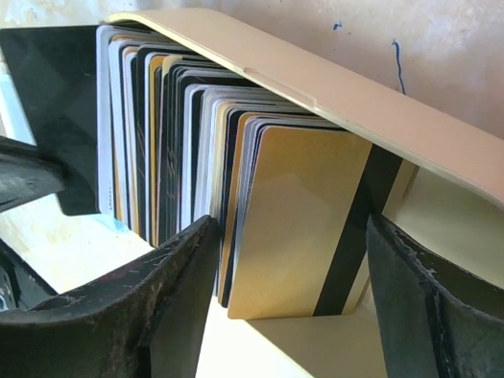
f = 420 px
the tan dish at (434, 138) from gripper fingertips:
6 cm
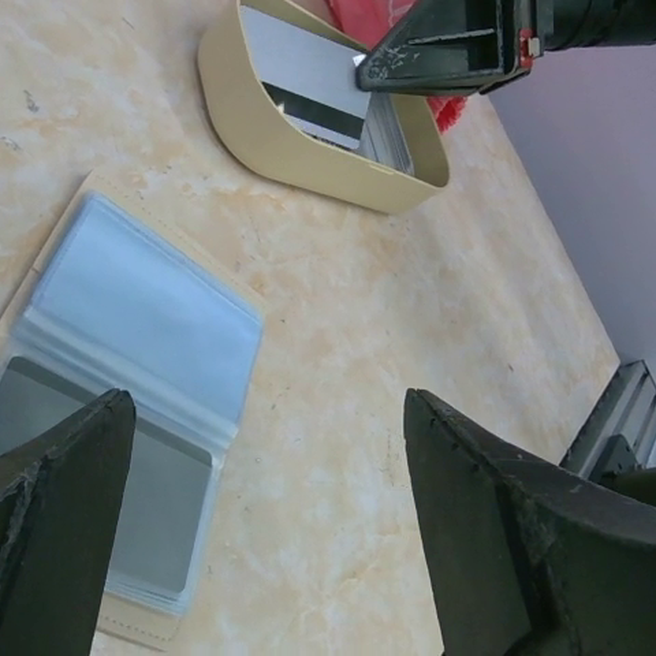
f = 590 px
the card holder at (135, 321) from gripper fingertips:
10 cm
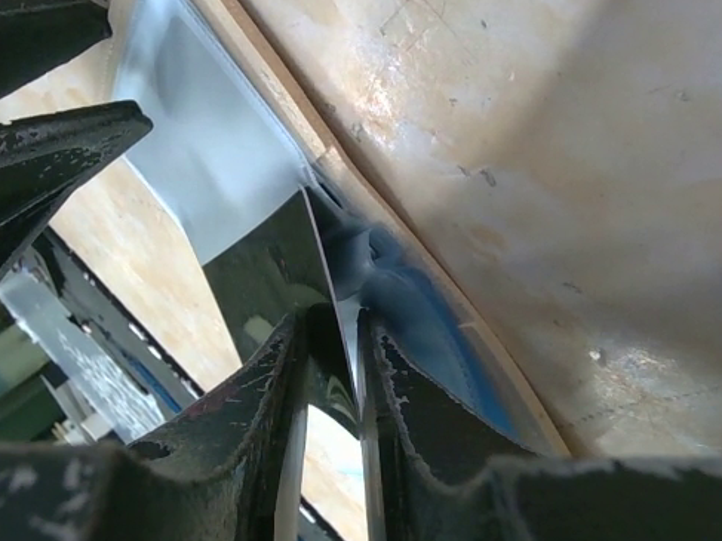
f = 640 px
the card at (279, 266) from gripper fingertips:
2 cm
